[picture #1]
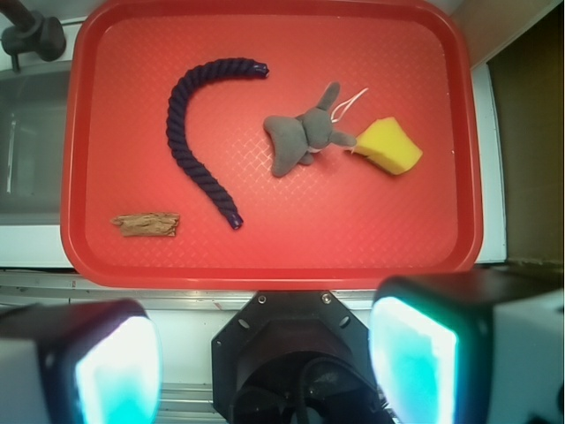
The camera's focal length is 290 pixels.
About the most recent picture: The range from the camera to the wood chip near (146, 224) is 26.4 cm.
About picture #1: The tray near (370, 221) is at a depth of 28.1 cm.
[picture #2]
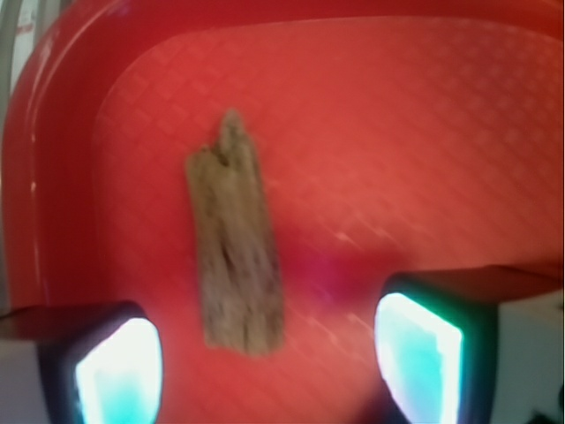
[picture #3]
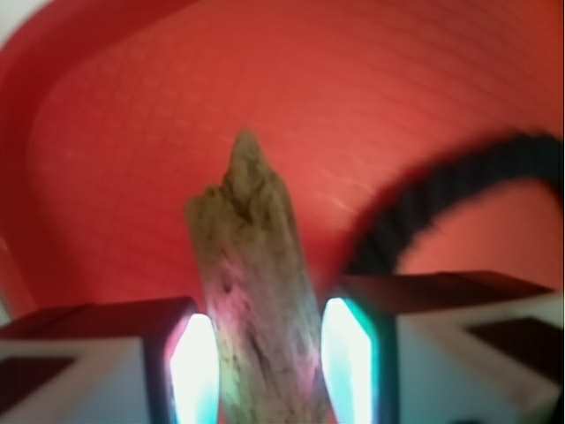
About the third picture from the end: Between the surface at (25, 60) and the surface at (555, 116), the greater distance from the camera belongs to the surface at (25, 60).
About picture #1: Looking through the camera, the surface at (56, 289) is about 26.9 cm away.
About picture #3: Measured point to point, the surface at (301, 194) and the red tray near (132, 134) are 6.2 cm apart.
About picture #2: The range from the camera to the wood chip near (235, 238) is 6.7 cm.
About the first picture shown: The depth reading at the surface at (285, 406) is 19.4 cm.
